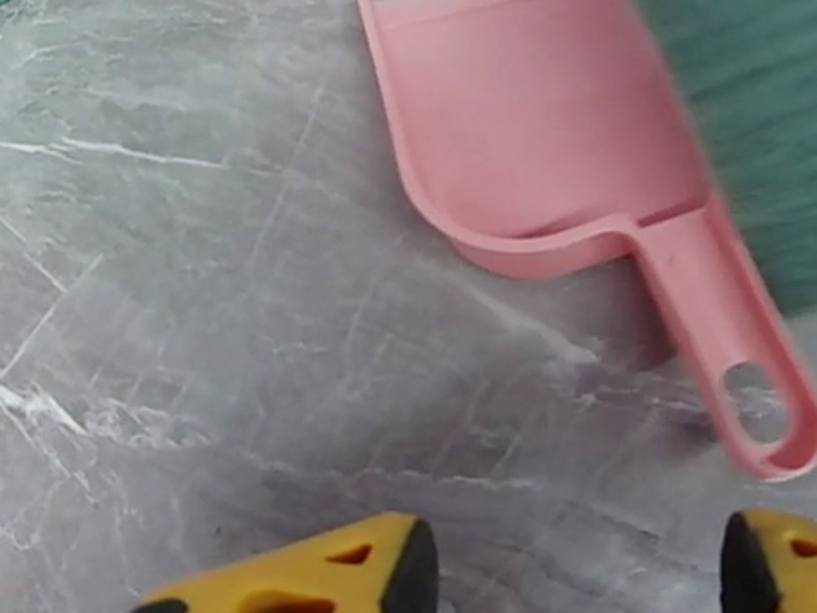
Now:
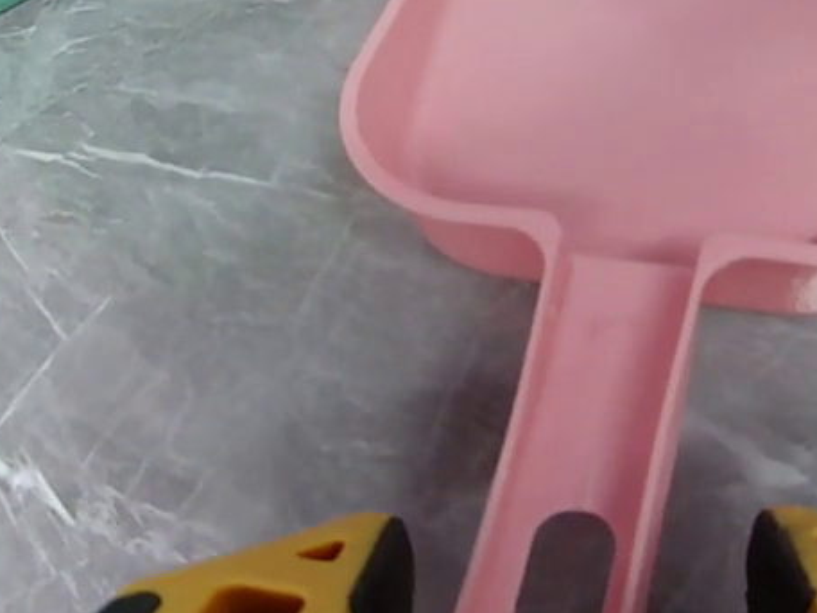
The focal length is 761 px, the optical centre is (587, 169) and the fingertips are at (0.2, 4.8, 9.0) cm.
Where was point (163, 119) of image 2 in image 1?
[130, 116]
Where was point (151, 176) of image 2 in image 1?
[125, 162]
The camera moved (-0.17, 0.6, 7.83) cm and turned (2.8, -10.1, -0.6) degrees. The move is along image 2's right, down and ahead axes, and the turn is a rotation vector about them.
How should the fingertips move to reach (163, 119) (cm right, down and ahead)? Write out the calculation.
Same point in image 1: (130, 116)
Lens distortion: too large to triangulate
Depth by eye: about 20.1 cm
Right of the camera: about -12.8 cm
Down from the camera: about -1.5 cm
From the fingertips = (right, down, depth) - fingertips = (-12.8, -1.5, 20.1) - (0.2, 4.8, 9.0) = (-13.0, -6.3, 11.1) cm
Is that point where the fingertips would close? no
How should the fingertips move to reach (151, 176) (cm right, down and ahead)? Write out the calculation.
Same point in image 1: (125, 162)
Lens distortion: too large to triangulate
Depth by eye: about 19.1 cm
Right of the camera: about -12.6 cm
Down from the camera: about 0.2 cm
From the fingertips = (right, down, depth) - fingertips = (-12.6, 0.2, 19.1) - (0.2, 4.8, 9.0) = (-12.8, -4.6, 10.1) cm
Is that point where the fingertips would close? no
